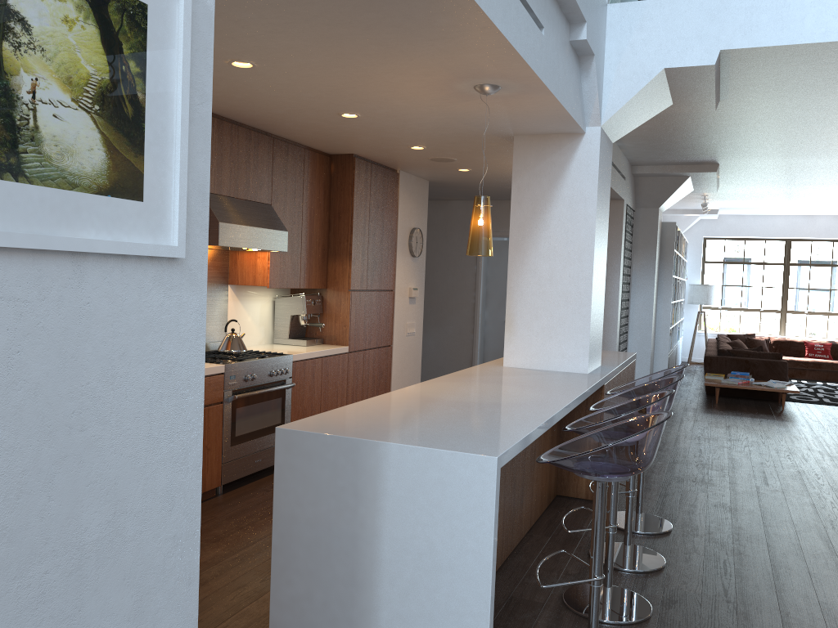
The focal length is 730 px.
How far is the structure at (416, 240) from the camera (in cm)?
740.0
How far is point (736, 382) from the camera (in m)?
9.509
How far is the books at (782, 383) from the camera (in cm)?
962.5
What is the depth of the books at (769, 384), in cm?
936.6
